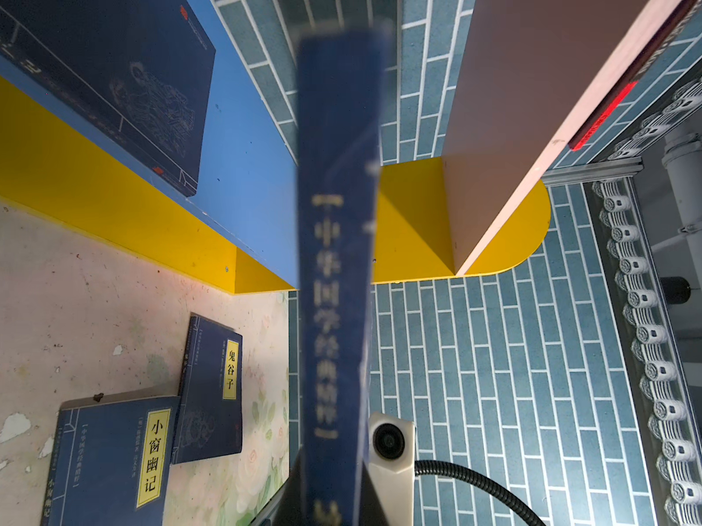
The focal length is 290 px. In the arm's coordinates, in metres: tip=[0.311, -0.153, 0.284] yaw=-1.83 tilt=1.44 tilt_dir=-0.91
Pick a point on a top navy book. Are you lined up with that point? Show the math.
Top navy book: at (122, 57)
Where the gripper would land if it went straight down: left of the picture
Offset right in the picture ~ -0.029 m (measured in the arm's xy plane; from this camera angle, the point appears right of the landing spot)
Offset up in the picture ~ 0.189 m
Picture right, in the arm's axes = (cos(yaw), sin(yaw)) = (cos(-1.83), sin(-1.83)) = (-0.256, -0.967)
Picture up, in the arm's axes = (-sin(yaw), cos(yaw)) = (0.967, -0.256)
Move = offset right * picture right + offset up * picture up = -0.029 * (-0.256, -0.967) + 0.189 * (0.967, -0.256) = (0.190, -0.020) m
Goal = tip + move = (0.311, -0.153) + (0.190, -0.020) = (0.501, -0.173) m
Distance to move = sqrt(0.190**2 + (-0.020)**2) = 0.191 m
Lined up (within 0.02 m)? 0.191 >= 0.02, so no
